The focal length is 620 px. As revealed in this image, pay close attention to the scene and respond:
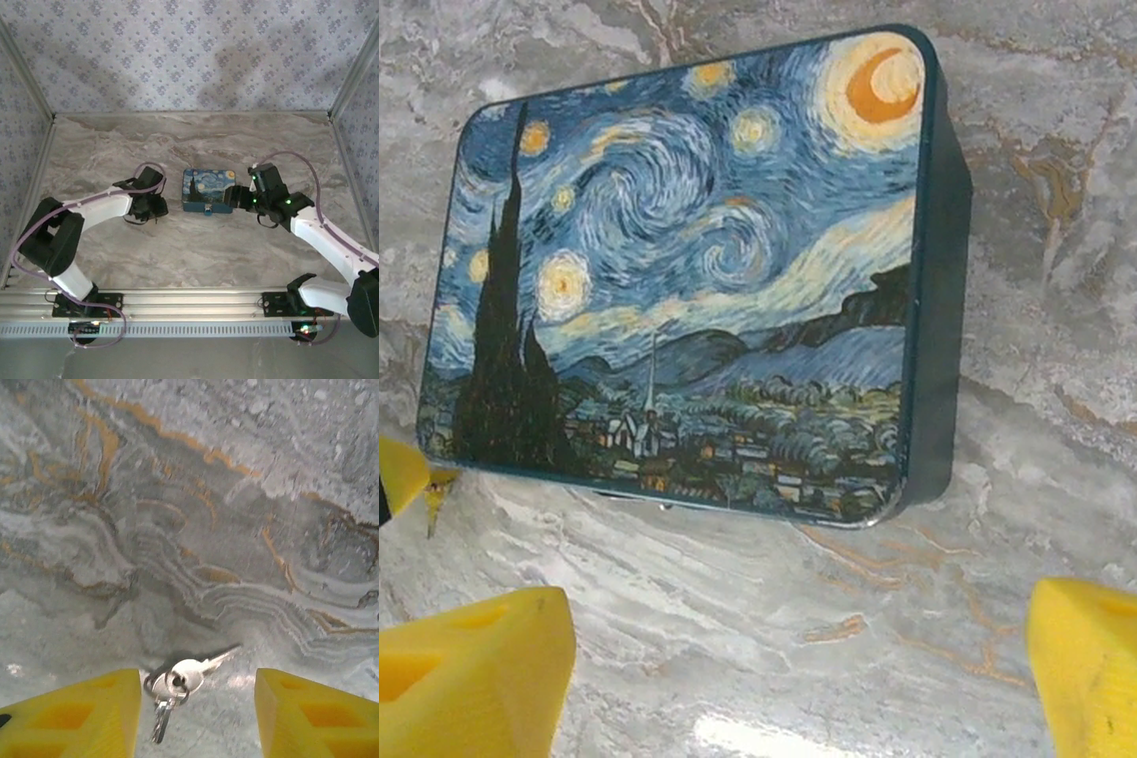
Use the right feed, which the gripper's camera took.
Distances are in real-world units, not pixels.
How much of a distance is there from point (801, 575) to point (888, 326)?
119 millimetres

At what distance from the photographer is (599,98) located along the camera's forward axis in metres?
0.200

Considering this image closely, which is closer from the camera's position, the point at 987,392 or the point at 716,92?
the point at 716,92

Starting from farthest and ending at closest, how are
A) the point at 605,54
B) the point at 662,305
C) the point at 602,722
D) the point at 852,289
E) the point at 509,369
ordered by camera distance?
1. the point at 605,54
2. the point at 602,722
3. the point at 509,369
4. the point at 662,305
5. the point at 852,289

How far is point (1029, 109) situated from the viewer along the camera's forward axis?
0.690ft

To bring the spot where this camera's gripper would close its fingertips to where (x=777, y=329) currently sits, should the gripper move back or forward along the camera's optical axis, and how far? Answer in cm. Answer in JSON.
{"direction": "forward", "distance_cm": 6.7}

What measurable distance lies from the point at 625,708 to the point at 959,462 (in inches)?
6.67

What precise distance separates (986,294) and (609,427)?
0.133 m

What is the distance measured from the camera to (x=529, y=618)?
8.3 centimetres

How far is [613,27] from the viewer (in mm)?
309

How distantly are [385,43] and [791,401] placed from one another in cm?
40.5

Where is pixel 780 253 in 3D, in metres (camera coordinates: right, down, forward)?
(0.006, -0.033, 0.162)

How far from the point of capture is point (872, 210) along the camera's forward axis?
15.2 centimetres

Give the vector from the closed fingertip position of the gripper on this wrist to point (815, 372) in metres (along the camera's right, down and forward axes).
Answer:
(0.008, -0.037, 0.061)

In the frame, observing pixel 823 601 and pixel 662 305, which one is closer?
pixel 662 305

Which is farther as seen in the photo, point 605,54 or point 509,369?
point 605,54

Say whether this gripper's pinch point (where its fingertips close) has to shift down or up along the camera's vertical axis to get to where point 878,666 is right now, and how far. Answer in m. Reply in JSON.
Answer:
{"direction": "down", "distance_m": 0.064}

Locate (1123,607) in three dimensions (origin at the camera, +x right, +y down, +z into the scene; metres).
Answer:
(0.048, 0.030, 0.077)

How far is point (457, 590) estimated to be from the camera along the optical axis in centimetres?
30.7

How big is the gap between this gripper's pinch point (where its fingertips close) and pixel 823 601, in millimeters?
138

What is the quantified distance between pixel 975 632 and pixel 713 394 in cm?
11.9

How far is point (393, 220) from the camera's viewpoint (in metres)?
0.370

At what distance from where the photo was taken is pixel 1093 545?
7.26 inches

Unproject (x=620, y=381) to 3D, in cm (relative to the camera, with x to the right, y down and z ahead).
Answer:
(-4.0, 0.1, 18.2)

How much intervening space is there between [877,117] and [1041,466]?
0.120 metres

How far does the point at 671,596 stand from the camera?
0.251 meters

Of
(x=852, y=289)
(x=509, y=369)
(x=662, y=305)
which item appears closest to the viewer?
(x=852, y=289)
